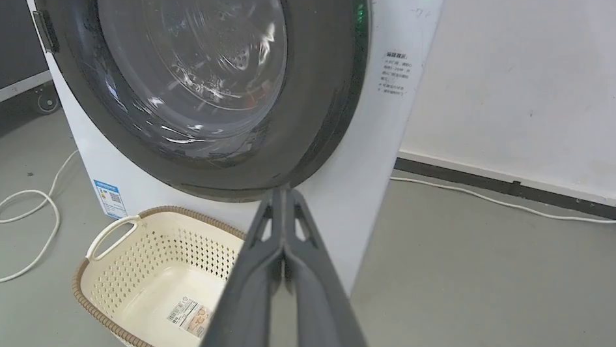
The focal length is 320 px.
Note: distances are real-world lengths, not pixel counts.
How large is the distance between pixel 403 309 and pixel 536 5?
726mm

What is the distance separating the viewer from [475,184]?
1003 millimetres

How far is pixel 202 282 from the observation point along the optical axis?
25.76 inches

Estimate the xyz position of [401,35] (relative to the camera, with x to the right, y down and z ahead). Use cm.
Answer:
(9.9, -14.7, 35.3)

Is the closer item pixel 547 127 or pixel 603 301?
pixel 603 301

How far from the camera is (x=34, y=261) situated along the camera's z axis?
64.7 centimetres

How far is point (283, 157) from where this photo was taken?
433 mm

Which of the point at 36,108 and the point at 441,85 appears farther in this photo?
the point at 36,108

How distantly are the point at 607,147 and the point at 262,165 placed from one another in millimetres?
931

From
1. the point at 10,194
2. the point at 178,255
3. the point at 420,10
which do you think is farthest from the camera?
the point at 10,194

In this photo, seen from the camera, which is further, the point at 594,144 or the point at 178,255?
the point at 594,144

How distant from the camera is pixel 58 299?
0.585 metres

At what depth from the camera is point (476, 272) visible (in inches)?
30.03

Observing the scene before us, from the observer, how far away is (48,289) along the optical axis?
60.0 centimetres

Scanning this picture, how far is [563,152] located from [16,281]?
1.363 m

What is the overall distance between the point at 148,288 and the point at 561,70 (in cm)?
106.0

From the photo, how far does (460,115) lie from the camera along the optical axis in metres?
0.915

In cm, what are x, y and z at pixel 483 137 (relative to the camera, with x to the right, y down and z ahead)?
(48.3, -9.8, 93.1)

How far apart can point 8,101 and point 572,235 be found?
203.4 centimetres

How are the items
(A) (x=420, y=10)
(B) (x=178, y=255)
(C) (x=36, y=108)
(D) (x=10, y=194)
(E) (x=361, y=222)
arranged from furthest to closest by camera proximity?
(C) (x=36, y=108), (D) (x=10, y=194), (B) (x=178, y=255), (E) (x=361, y=222), (A) (x=420, y=10)

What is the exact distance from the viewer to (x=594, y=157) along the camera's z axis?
2.915 feet

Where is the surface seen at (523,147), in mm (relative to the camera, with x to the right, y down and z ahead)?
(581, -71, 916)

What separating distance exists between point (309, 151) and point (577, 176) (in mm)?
900
